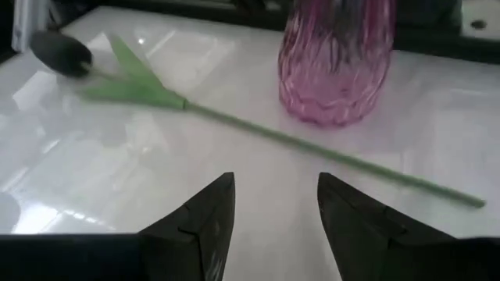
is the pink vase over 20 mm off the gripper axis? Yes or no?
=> yes
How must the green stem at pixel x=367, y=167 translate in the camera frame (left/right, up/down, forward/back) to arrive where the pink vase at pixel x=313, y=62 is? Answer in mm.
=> left by 29; up by 65; forward by 12
